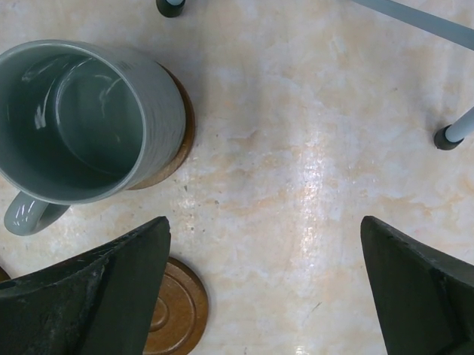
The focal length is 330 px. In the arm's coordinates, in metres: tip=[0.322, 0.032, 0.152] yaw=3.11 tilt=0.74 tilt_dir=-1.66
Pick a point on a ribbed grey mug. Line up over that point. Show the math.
Ribbed grey mug: at (79, 107)
Going straight down, the gripper lands at: (259, 179)
Error right in the image ≈ -0.138 m
Error up in the image ≈ 0.060 m
Image right, in the arm's axes = (cos(yaw), sin(yaw)) = (cos(3.11), sin(3.11)) = (-1.000, 0.032)
Image up, in the arm's axes = (-sin(yaw), cos(yaw)) = (-0.032, -1.000)
Move = error right · image right + error up · image up = -0.138 · (-1.000, 0.032) + 0.060 · (-0.032, -1.000) = (0.136, -0.064) m
New position = tip + move = (0.322, 0.032) + (0.136, -0.064) = (0.458, -0.032) m
Length of the move = √(0.136² + (-0.064)²) = 0.150 m
Lined up before moving (within 0.02 m)? 0.150 ≥ 0.02, so no
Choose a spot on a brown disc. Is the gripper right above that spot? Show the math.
Brown disc: at (178, 320)
Going straight down, the gripper lands at: (259, 179)
Error right in the image ≈ -0.072 m
Error up in the image ≈ -0.129 m
Image right, in the arm's axes = (cos(yaw), sin(yaw)) = (cos(3.11), sin(3.11)) = (-1.000, 0.032)
Image up, in the arm's axes = (-sin(yaw), cos(yaw)) = (-0.032, -1.000)
Move = error right · image right + error up · image up = -0.072 · (-1.000, 0.032) + (-0.129) · (-0.032, -1.000) = (0.076, 0.127) m
New position = tip + move = (0.322, 0.032) + (0.076, 0.127) = (0.398, 0.159) m
Length of the move = √(0.076² + 0.127²) = 0.148 m
Lined up (within 0.02 m)? 0.148 ≥ 0.02, so no
